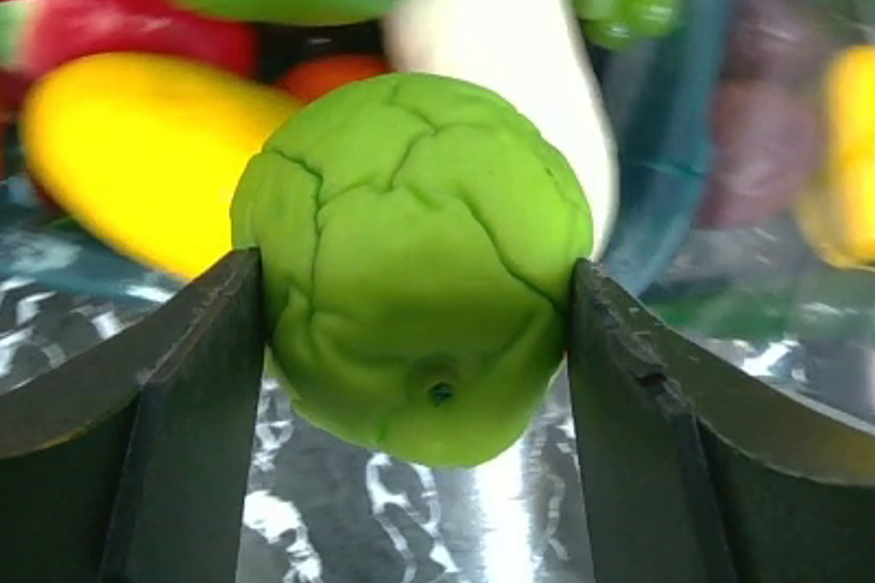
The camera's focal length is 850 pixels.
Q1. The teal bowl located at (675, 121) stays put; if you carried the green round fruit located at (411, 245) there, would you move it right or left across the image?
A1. Right

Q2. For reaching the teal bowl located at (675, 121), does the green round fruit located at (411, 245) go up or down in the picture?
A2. Up

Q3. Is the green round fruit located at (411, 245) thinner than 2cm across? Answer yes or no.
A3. No

